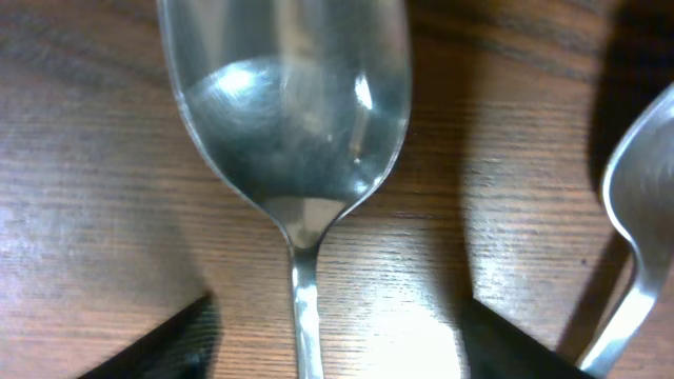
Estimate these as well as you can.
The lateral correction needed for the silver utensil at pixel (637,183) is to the right.
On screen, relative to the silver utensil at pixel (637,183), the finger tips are lower.
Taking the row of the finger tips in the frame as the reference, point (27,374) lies below it.
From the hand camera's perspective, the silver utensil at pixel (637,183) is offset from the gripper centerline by 0.042 m up.
